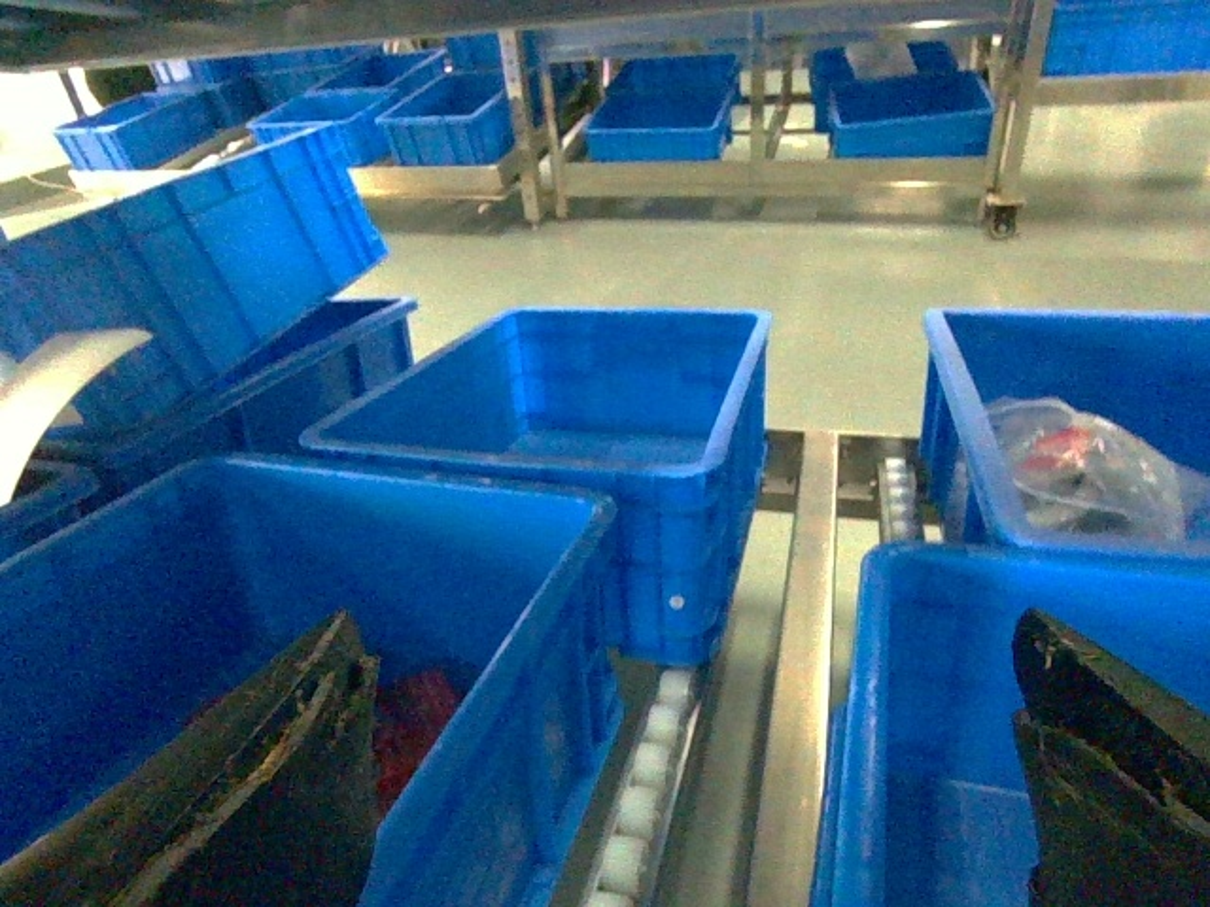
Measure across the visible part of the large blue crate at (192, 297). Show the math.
True size ≈ 16.4 cm
Edge pixels: (147, 192), (224, 372)
Size in pixels = √((224 - 147)² + (372 - 192)²) = 196 px
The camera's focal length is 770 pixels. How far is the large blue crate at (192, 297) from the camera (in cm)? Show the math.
Distance = focal length × true size / size in pixels = 770 × 16.4 / 196 = 64.4 cm
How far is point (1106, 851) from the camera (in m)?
0.08
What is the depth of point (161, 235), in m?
0.66
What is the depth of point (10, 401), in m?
0.56
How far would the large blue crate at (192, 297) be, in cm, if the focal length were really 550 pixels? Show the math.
Distance = focal length × true size / size in pixels = 550 × 16.4 / 196 = 46.0 cm
